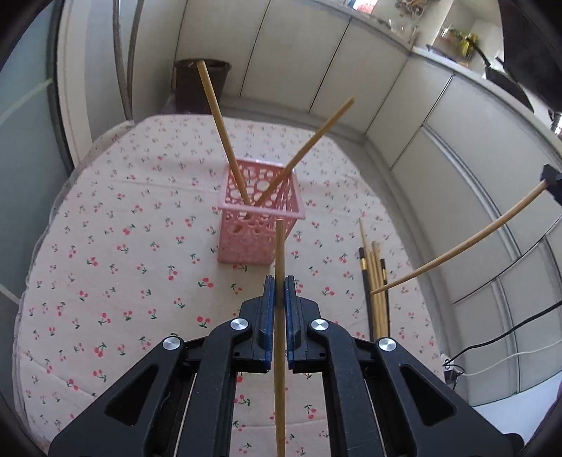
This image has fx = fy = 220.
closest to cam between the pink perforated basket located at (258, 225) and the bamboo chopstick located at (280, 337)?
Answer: Pretty sure it's the bamboo chopstick.
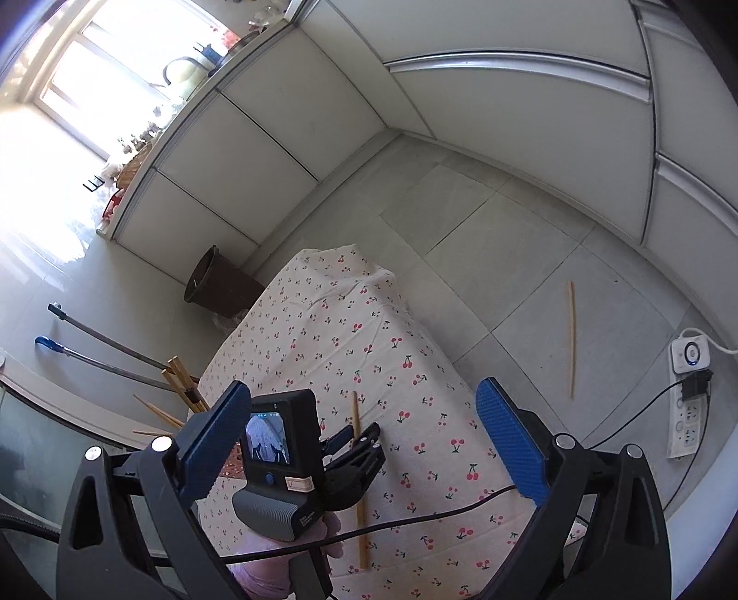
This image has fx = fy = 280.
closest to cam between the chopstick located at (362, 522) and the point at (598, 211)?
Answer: Pretty sure it's the chopstick located at (362, 522).
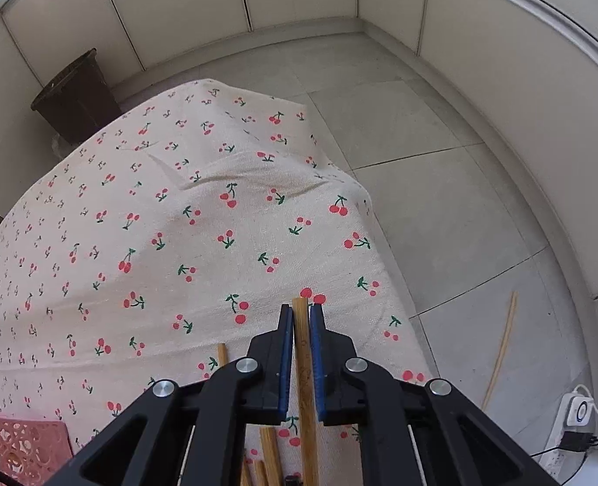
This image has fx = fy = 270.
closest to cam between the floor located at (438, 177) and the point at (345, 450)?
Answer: Pretty sure it's the point at (345, 450).
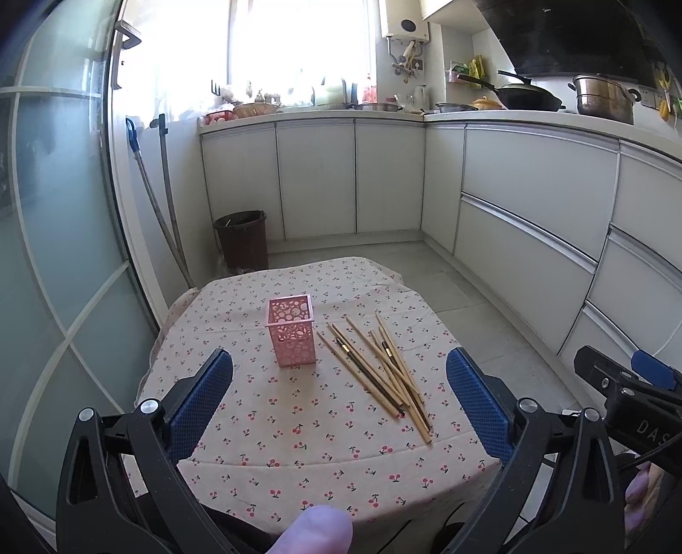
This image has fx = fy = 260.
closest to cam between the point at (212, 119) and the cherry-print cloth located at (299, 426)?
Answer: Pretty sure it's the cherry-print cloth located at (299, 426).
